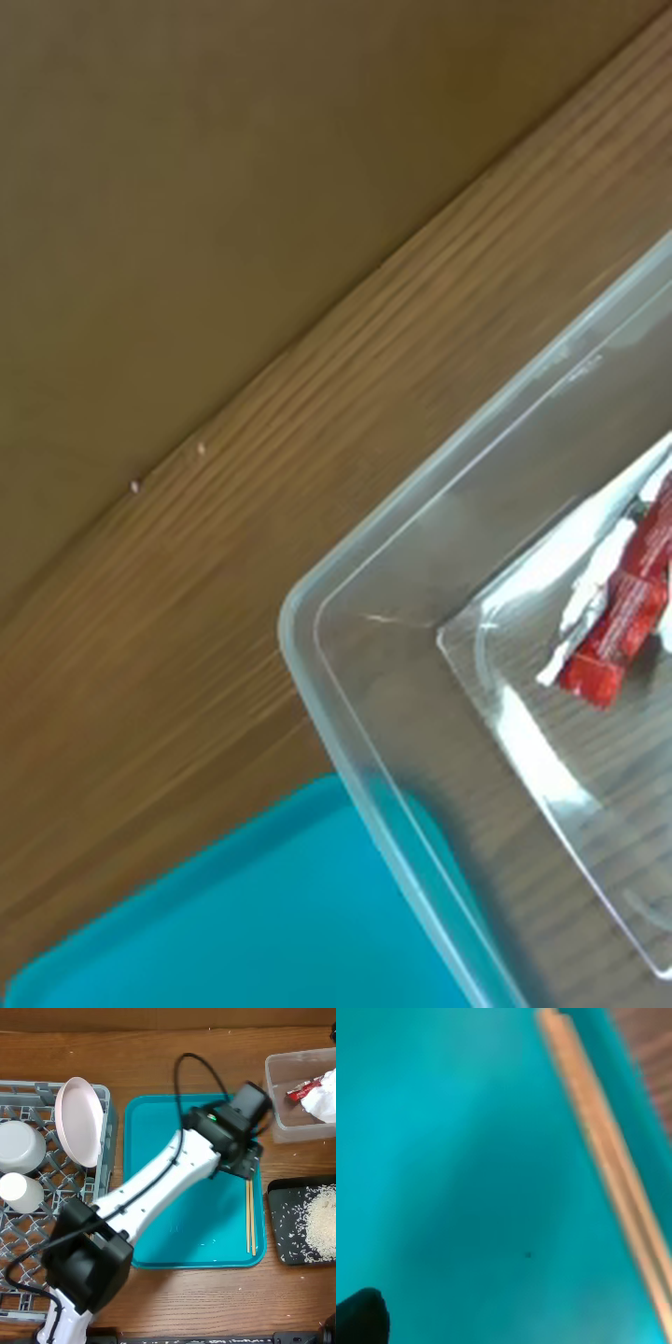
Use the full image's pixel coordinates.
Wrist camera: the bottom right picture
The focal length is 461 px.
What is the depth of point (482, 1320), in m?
0.21
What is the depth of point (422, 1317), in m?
0.21
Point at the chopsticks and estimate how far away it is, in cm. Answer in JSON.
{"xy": [613, 1165], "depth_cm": 20.7}
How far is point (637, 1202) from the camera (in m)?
0.21
